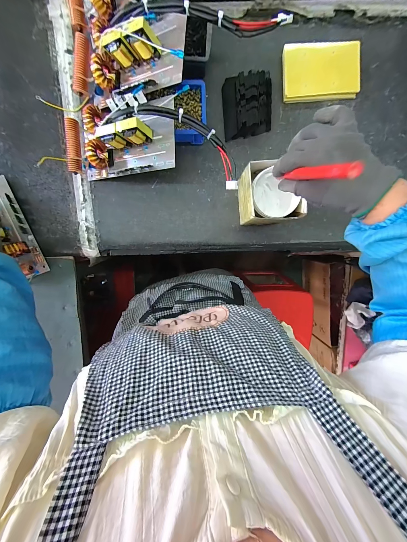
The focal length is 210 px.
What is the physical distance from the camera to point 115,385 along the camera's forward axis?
0.641ft

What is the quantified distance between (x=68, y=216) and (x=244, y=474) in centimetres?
54.4

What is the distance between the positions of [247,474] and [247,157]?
527 millimetres

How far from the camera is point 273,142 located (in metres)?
0.482

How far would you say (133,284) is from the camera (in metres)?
0.979

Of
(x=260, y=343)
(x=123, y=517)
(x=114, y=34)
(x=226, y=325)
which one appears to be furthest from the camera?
(x=114, y=34)

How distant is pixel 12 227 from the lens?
1.508 ft

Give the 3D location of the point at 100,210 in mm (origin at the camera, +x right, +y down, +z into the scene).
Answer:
(-237, -139, 479)

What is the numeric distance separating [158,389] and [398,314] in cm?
31.8

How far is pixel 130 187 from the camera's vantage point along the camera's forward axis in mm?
478

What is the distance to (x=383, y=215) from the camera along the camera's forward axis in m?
0.245

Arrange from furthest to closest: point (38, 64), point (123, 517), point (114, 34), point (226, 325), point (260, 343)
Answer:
1. point (38, 64)
2. point (114, 34)
3. point (226, 325)
4. point (260, 343)
5. point (123, 517)

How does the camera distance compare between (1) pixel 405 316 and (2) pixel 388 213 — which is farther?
(1) pixel 405 316

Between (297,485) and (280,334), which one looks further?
(280,334)

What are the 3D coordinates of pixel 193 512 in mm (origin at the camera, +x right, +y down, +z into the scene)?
(-6, 147, 126)

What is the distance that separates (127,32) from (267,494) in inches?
23.42

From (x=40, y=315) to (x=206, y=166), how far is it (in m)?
0.525

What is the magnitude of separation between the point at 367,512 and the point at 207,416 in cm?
11.1

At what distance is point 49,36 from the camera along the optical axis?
0.445m

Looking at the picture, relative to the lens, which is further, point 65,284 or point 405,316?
point 65,284

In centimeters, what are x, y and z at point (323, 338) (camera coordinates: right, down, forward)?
(64.4, 36.3, 112.1)

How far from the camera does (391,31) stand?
1.553ft

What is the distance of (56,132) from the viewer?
46.0cm
